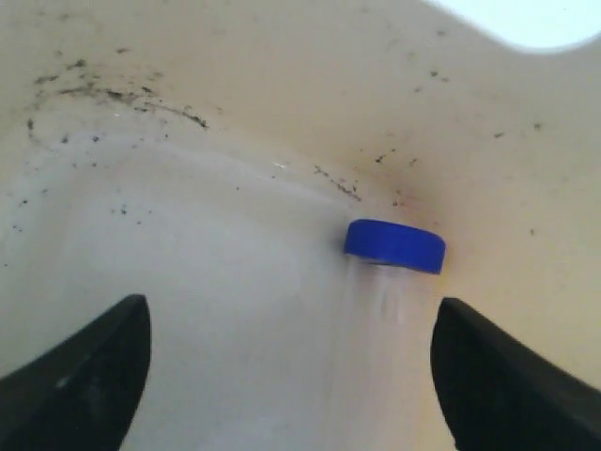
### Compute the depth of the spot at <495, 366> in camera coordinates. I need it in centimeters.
9.1 cm

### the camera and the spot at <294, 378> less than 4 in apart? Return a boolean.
false

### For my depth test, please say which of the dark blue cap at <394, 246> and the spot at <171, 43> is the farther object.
the dark blue cap at <394, 246>

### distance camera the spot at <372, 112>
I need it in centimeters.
13.4 cm

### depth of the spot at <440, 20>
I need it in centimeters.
9.8 cm

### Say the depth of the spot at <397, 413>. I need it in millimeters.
169 mm

